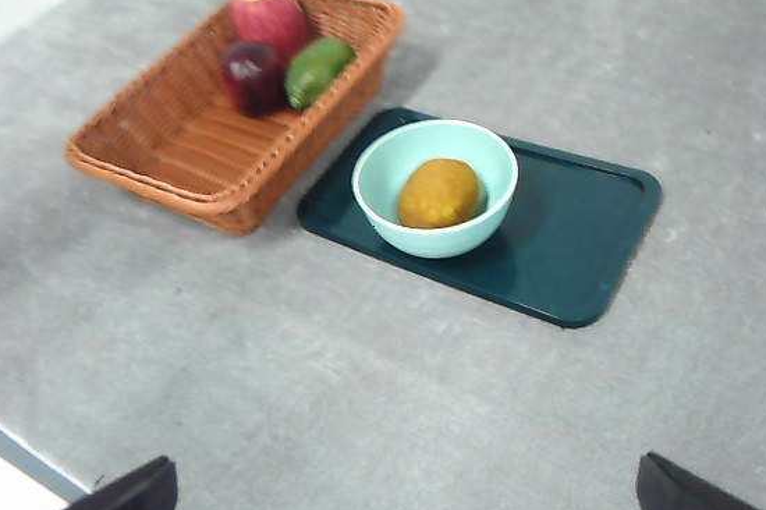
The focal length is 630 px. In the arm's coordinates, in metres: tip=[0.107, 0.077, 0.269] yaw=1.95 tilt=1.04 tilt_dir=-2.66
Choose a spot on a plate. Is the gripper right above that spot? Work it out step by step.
Plate: at (584, 258)
Where the gripper would land: below the image
Gap right in the image ≈ 0.092 m
Gap up in the image ≈ 0.275 m
Image right, in the arm's axes = (cos(yaw), sin(yaw)) = (cos(1.95), sin(1.95)) = (-0.370, 0.929)
Image up, in the arm's axes = (-sin(yaw), cos(yaw)) = (-0.929, -0.370)
Move = gap right × image right + gap up × image up = 0.092 × (-0.370, 0.929) + 0.275 × (-0.929, -0.370) = (-0.290, -0.016) m
Target = tip + move = (0.107, 0.077) + (-0.290, -0.016) = (-0.183, 0.061) m
Distance to move = √((-0.290)² + (-0.016)²) = 0.290 m
Lined up (within 0.02 m)? 0.290 ≥ 0.02, so no
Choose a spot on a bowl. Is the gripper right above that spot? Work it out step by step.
Bowl: at (496, 162)
Where the gripper would land: below the image
Gap right in the image ≈ 0.035 m
Gap up in the image ≈ 0.333 m
Image right, in the arm's axes = (cos(yaw), sin(yaw)) = (cos(1.95), sin(1.95)) = (-0.370, 0.929)
Image up, in the arm's axes = (-sin(yaw), cos(yaw)) = (-0.929, -0.370)
Move = gap right × image right + gap up × image up = 0.035 × (-0.370, 0.929) + 0.333 × (-0.929, -0.370) = (-0.322, -0.091) m
Target = tip + move = (0.107, 0.077) + (-0.322, -0.091) = (-0.215, -0.014) m
Distance to move = √((-0.322)² + (-0.091)²) = 0.335 m
Lined up (within 0.02 m)? 0.335 ≥ 0.02, so no
